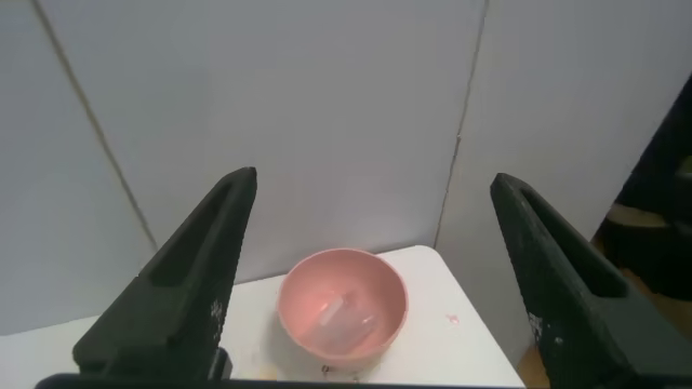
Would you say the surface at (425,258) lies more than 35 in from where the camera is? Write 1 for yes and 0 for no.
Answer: 0
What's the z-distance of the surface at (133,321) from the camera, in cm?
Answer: 7.0 cm
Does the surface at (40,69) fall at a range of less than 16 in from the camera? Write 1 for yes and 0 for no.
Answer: 1
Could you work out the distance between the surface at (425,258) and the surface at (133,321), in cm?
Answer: 50.6 cm
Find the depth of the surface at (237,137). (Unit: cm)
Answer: 37.5 cm
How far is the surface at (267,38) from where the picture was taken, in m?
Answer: 0.327 m
